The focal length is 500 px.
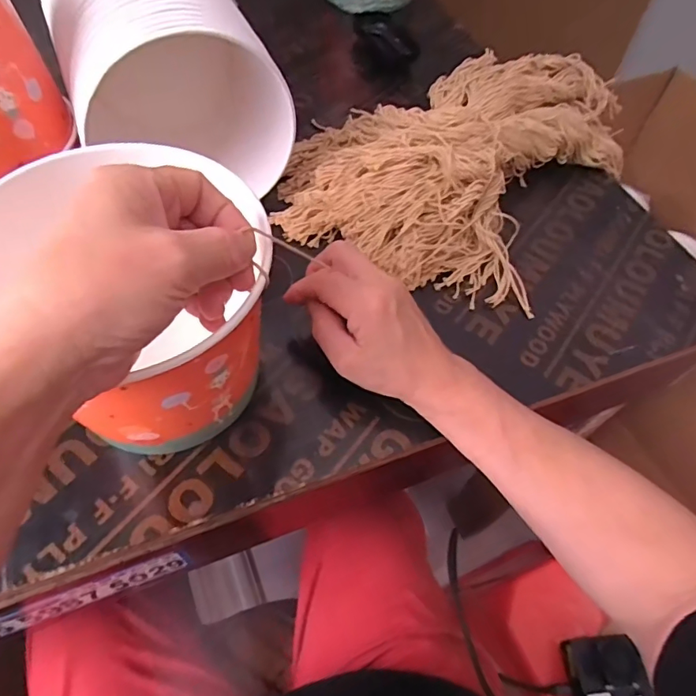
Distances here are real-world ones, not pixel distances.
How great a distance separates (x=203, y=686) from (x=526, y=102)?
25.21 inches

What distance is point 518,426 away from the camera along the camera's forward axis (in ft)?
1.079

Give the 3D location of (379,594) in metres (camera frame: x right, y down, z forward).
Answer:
(0.031, 0.243, 0.493)

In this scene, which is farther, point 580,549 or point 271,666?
point 271,666

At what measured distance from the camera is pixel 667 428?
69.5 centimetres

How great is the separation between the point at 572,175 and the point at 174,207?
18.22 inches

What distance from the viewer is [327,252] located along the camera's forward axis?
0.364 metres

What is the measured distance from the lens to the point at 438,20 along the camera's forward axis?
2.575ft

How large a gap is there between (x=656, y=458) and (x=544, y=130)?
514 mm

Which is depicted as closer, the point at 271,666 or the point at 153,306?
the point at 153,306

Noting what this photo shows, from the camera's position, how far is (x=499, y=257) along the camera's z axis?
0.446 metres

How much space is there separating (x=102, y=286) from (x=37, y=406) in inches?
1.95

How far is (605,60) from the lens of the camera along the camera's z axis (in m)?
1.316

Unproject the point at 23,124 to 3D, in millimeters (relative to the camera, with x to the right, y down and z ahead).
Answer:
(-235, -162, 362)

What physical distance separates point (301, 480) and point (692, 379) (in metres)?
0.545

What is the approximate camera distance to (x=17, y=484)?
0.191m

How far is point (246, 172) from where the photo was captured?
1.468 feet

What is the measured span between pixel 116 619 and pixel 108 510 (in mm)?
225

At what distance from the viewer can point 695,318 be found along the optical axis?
0.435 meters

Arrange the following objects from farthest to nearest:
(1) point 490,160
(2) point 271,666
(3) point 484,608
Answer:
(3) point 484,608
(2) point 271,666
(1) point 490,160

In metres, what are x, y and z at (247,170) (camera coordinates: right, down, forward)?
(-0.090, -0.159, 0.447)

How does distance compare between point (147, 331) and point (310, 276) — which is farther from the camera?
point (310, 276)

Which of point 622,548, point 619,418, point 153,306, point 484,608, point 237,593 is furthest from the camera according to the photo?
point 237,593
